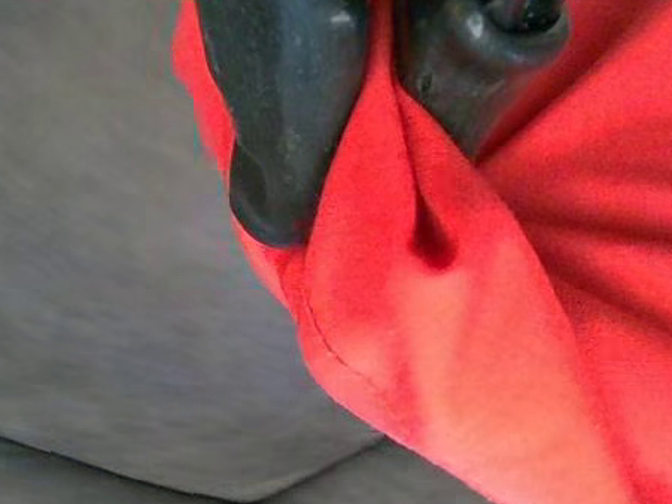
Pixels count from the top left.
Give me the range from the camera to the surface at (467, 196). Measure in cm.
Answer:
6.1 cm.
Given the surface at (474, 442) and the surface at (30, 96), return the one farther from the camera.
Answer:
The surface at (30, 96).
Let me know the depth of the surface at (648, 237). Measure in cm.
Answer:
9.4 cm.
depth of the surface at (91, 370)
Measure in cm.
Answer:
45.0 cm.
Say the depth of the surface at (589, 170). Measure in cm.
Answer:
9.7 cm.
